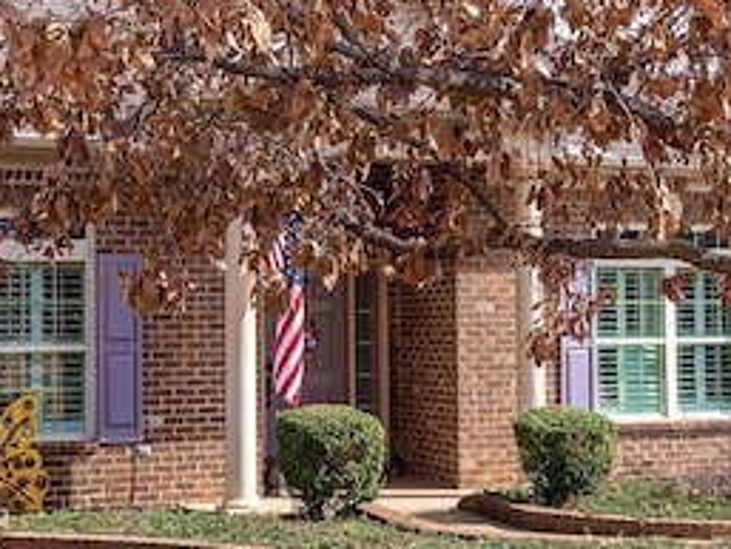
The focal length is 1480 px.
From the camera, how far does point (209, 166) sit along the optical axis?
626 centimetres

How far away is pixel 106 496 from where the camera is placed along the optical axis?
478 inches

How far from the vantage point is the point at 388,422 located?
14.5 m

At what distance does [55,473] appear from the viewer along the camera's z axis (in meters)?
12.0

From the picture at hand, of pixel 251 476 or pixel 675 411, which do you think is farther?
pixel 675 411

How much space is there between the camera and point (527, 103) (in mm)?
4919

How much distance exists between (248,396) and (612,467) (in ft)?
10.3

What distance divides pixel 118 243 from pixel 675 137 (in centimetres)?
753

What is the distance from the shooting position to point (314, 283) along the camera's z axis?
1430cm

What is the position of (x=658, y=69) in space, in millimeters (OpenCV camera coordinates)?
(1190, -832, 6036)

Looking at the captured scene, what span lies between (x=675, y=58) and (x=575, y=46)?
467 millimetres

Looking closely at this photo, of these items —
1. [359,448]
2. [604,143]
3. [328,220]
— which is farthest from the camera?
[359,448]

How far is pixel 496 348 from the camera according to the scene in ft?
43.8

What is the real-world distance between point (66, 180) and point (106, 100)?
0.41 meters

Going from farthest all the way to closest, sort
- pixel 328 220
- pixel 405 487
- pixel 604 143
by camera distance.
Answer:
pixel 405 487 > pixel 328 220 > pixel 604 143

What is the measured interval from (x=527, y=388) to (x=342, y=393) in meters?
2.05

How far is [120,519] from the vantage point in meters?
11.0

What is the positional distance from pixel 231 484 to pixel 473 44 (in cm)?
651

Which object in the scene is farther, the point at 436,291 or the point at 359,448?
the point at 436,291

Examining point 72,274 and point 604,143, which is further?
point 72,274

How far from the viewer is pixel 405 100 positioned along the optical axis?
255 inches

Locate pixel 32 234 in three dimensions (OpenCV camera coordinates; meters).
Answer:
(-1.43, -0.17, 6.35)

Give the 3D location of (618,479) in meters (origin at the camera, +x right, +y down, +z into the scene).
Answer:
(2.33, 1.89, 13.71)
